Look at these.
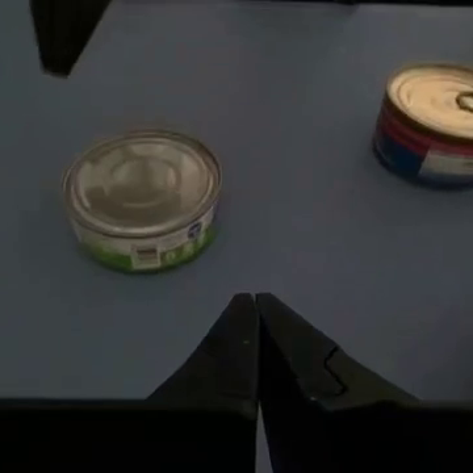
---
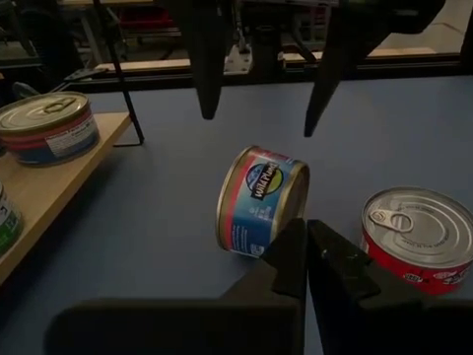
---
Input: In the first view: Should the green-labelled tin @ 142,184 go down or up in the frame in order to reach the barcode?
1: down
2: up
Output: 1
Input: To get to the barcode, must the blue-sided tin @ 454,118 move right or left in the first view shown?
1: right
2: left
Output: 2
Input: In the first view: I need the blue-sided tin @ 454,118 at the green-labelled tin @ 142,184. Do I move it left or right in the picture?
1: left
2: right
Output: 1
